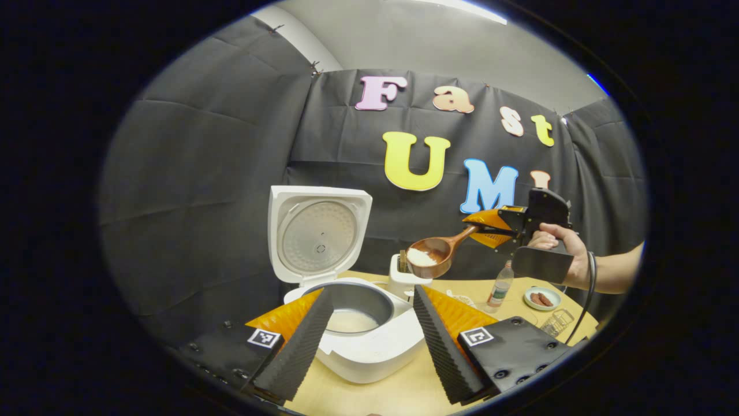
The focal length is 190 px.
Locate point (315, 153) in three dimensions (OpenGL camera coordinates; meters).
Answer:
(-0.290, 0.338, -0.911)

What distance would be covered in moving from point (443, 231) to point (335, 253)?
0.63m

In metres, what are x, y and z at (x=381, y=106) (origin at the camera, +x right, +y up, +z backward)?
(0.068, 0.667, -0.889)

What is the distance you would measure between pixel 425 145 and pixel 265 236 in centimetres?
95.8

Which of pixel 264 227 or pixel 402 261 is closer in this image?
pixel 402 261

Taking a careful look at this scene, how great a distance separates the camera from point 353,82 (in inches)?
35.40

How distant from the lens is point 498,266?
2.624 feet

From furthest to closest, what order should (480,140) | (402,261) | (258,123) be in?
(480,140) → (258,123) → (402,261)

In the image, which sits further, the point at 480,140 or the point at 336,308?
the point at 480,140

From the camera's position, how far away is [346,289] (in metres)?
0.45

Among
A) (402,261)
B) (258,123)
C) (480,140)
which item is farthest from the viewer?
(480,140)

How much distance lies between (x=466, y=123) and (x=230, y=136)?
1.15m

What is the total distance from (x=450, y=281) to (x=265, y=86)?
1.43 meters

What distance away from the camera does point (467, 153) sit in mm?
824

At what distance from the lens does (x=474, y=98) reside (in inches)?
30.72

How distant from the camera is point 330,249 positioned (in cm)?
43.6

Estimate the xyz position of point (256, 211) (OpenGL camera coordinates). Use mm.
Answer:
(-524, -10, -738)

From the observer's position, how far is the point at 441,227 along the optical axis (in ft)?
2.89

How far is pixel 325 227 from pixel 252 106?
2.431ft

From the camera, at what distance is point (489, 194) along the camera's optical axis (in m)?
0.80

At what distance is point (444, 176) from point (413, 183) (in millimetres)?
172

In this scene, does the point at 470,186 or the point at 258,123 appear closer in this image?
the point at 258,123

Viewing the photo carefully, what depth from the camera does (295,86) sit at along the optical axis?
31.14 inches
